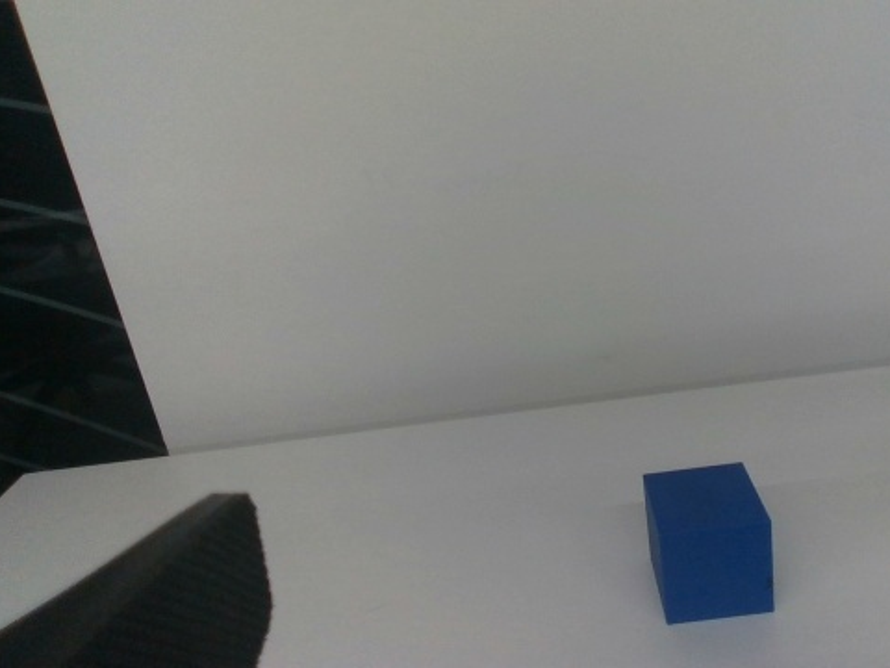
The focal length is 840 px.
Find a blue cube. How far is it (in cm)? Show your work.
Position in the image: (709, 544)
Opposite edges: (702, 468), (721, 619)
Span in pixels = √((721 - 702)² + (619 - 468)²) = 152 px
Physical span ≈ 6.9 cm
Depth = focal length × physical span / span in pixels = 840 × 6.9 / 152 = 38.1 cm
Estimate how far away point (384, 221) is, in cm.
58.6
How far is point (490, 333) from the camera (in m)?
0.623
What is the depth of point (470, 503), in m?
0.503
